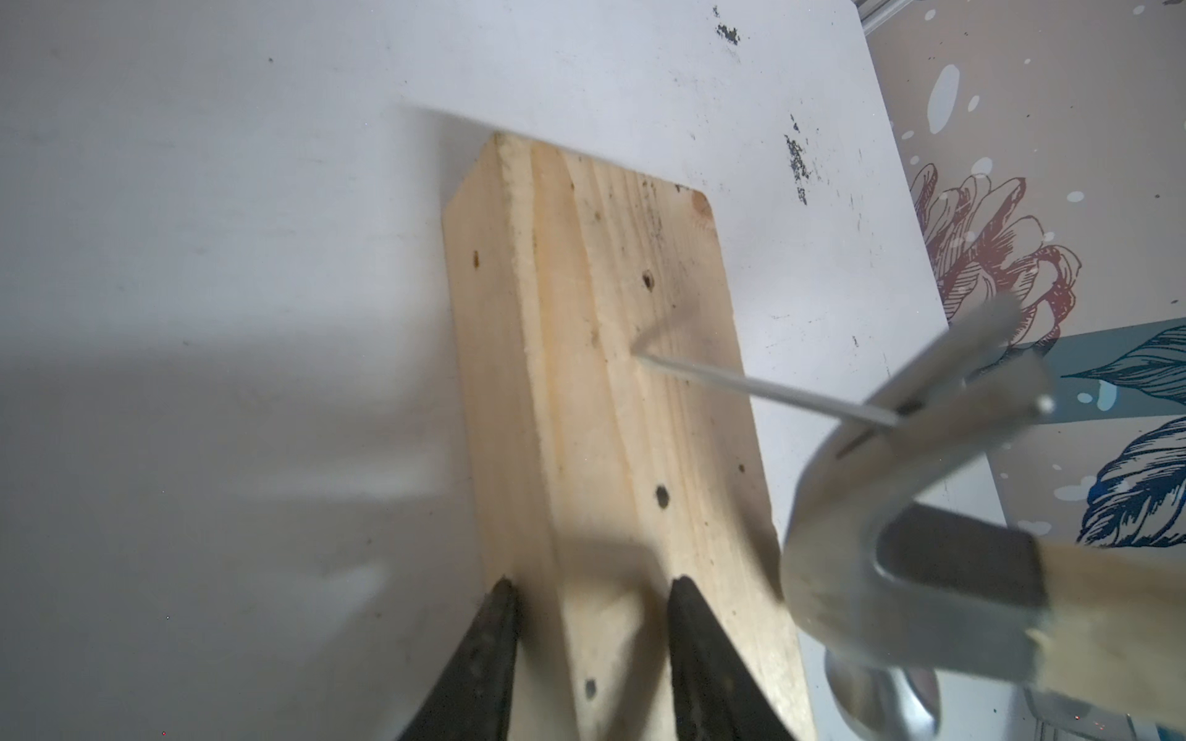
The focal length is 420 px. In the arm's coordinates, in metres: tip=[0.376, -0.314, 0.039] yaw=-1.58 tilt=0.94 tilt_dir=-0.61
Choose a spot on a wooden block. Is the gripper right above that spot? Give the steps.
Wooden block: pixel (619, 485)
Where the gripper would land: (590, 597)
Offset right in the image ≈ 0.000 m
Offset up in the image ≈ 0.023 m
Image right, in the arm's axes = (cos(yaw), sin(yaw)) = (cos(-1.58), sin(-1.58)) = (-0.009, -1.000)
Image up, in the arm's axes = (-sin(yaw), cos(yaw)) = (1.000, -0.009)
Move = offset right * image right + offset up * image up = 0.000 * (-0.009, -1.000) + 0.023 * (1.000, -0.009) = (0.023, 0.000) m
New position = tip + move = (0.376, -0.314) + (0.023, 0.000) = (0.399, -0.314) m
Distance to move = sqrt(0.023^2 + 0.000^2) = 0.023 m
Lined up (within 0.02 m)? 0.023 >= 0.02, so no
